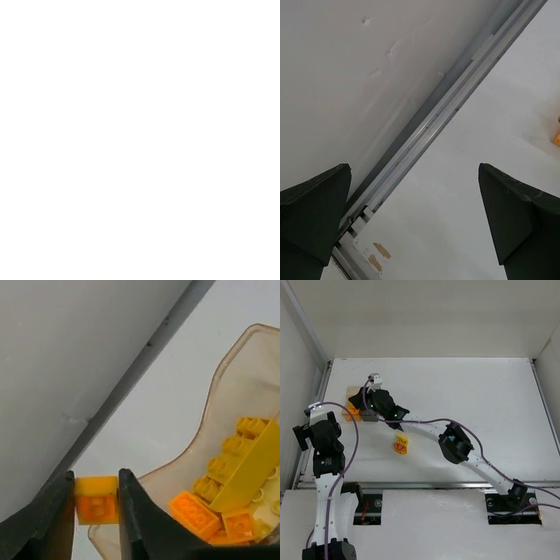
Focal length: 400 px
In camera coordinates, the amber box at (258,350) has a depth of 24 cm.
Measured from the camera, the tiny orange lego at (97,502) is 14 cm away.
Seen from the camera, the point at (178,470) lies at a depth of 25 cm.
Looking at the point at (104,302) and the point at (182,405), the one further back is the point at (104,302).
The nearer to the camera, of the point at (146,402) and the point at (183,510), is the point at (183,510).
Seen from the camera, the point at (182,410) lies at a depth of 33 cm.
